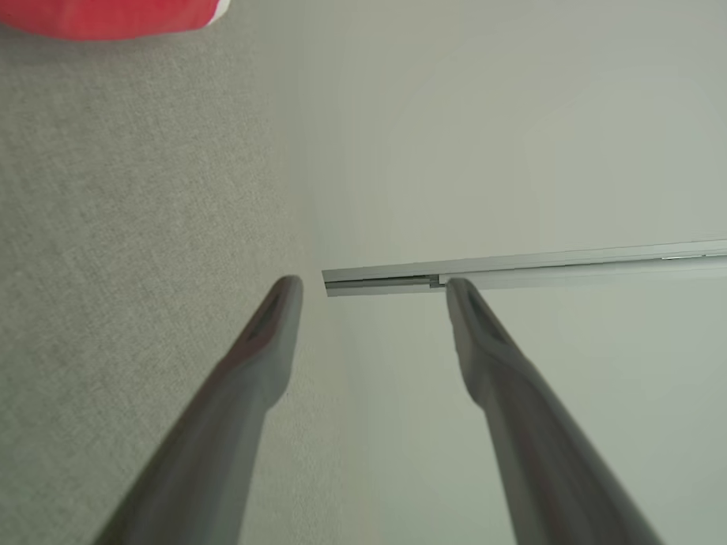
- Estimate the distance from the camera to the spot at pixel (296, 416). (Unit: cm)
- 32.0 centimetres
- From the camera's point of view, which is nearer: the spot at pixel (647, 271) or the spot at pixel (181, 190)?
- The spot at pixel (181, 190)
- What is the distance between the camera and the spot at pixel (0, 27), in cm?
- 12.8 centimetres
